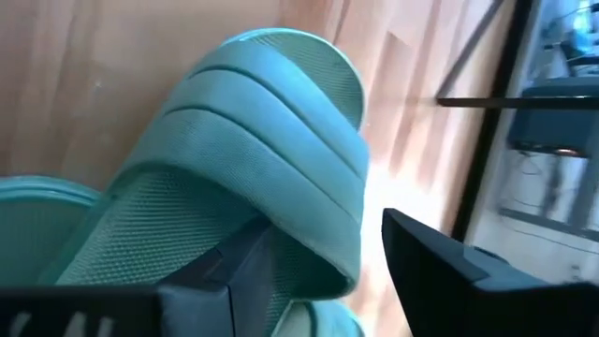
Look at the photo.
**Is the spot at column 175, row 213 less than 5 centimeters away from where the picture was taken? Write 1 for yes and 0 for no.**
0

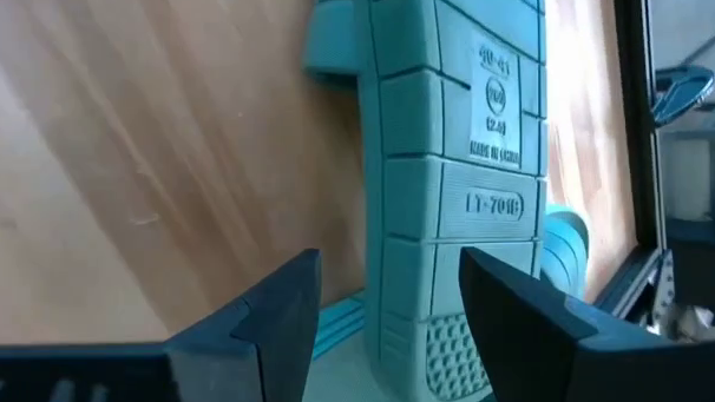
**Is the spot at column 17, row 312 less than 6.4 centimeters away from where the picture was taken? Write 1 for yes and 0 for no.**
0

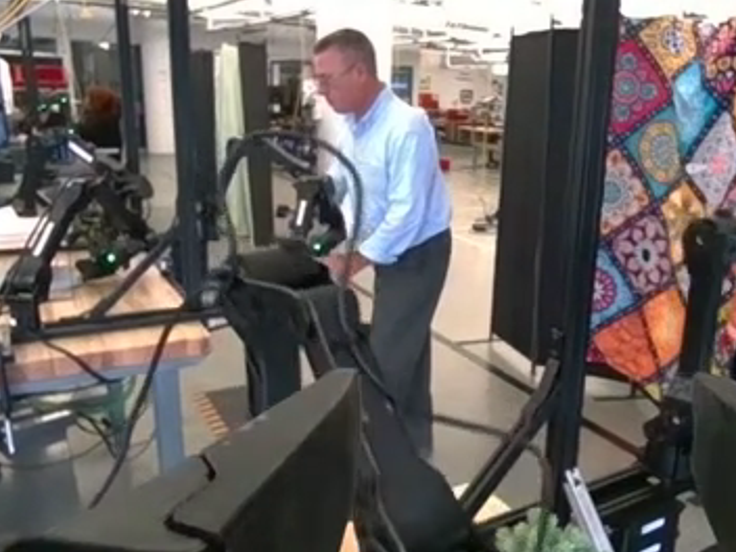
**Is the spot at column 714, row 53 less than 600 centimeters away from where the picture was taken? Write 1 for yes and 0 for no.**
1

